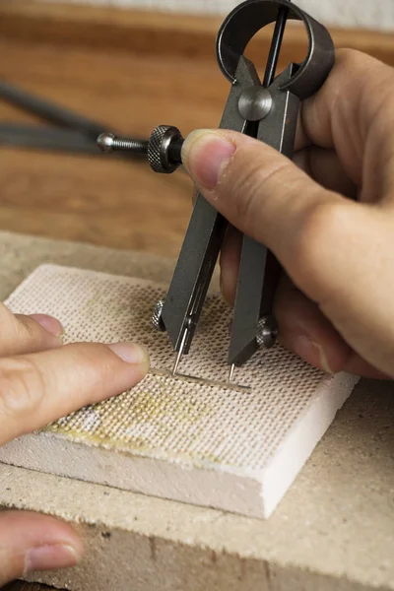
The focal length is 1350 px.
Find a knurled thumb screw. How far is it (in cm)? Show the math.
Pixel: (150, 148)
Opposite edges: (98, 141), (180, 151)
Size in pixels = sqrt((180 - 98)^2 + (151 - 141)^2) = 83 px
Physical size: about 2.4 cm
Depth = focal length * physical size / size in pixels = 1350 * 2.4 / 83 = 39.0 cm
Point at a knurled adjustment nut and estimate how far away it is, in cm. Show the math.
Pixel: (163, 149)
Opposite edges: (160, 172), (165, 125)
Size in pixels = sqrt((165 - 160)^2 + (172 - 125)^2) = 47 px
Physical size: about 1.4 cm
Depth = focal length * physical size / size in pixels = 1350 * 1.4 / 47 = 40.2 cm
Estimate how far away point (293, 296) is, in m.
0.400
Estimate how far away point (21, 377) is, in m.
0.368
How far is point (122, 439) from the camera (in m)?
0.370
